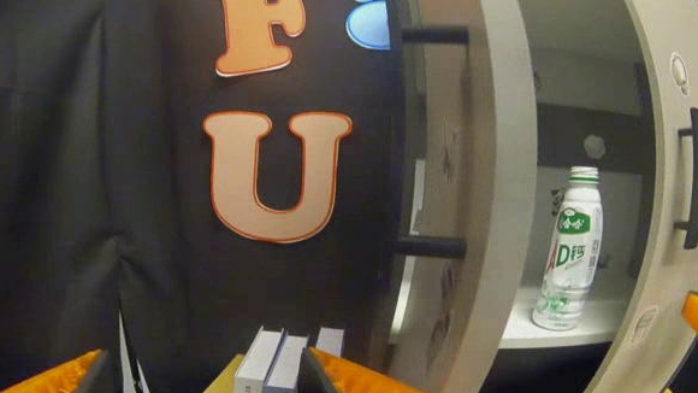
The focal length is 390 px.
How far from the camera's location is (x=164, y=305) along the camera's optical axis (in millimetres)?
779

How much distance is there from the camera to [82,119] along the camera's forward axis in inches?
24.31

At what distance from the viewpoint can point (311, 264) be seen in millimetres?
780

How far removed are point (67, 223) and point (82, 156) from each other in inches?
6.32

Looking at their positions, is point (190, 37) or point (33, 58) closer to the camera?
point (33, 58)

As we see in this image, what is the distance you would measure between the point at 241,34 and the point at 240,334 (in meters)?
0.767

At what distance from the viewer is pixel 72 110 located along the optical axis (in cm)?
59.8

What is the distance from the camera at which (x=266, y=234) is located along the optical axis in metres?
0.778

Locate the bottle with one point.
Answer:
(571, 248)

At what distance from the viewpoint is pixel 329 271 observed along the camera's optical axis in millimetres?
779

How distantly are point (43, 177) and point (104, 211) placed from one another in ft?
0.540

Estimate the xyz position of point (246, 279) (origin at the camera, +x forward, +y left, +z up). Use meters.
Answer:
(0.794, 0.214, -0.205)

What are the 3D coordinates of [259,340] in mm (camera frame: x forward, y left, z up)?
(455, 102, -210)

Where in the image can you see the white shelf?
[552,330]

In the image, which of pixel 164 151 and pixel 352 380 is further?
pixel 164 151

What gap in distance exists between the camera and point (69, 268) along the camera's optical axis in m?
0.589

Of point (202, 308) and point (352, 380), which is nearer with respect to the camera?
point (352, 380)

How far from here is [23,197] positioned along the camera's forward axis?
0.485 m

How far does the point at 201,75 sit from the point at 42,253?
1.793 feet
